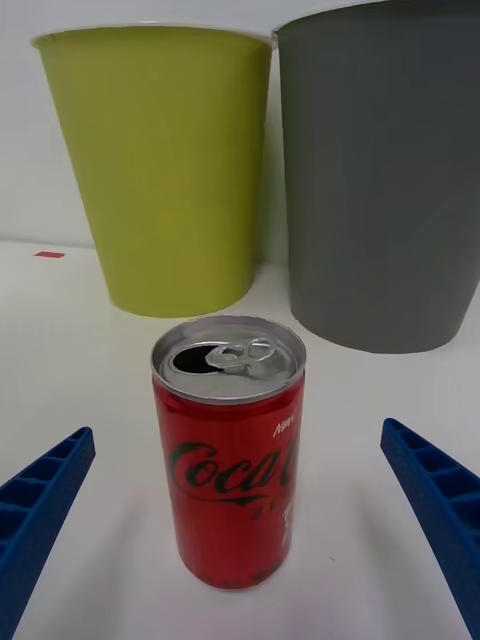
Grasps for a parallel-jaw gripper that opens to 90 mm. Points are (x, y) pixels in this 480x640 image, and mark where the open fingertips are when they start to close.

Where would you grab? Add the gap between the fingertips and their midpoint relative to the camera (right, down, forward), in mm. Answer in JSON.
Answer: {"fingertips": [[129, 420], [329, 415]], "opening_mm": 74, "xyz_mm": [-2, 35, 146]}

